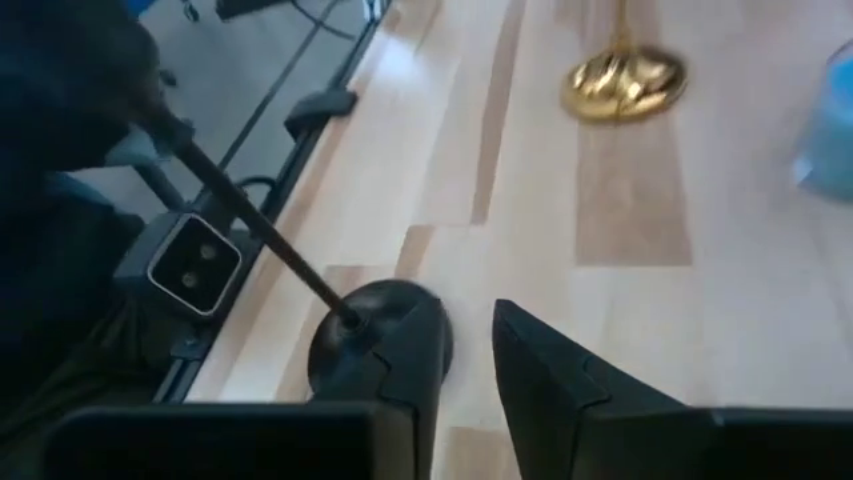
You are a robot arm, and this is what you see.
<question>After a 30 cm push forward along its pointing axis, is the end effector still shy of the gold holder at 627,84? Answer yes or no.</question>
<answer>no</answer>
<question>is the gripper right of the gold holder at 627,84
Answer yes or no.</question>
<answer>no</answer>
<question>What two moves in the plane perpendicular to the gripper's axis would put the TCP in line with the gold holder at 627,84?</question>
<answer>right by 9.5 cm / up by 5.4 cm</answer>
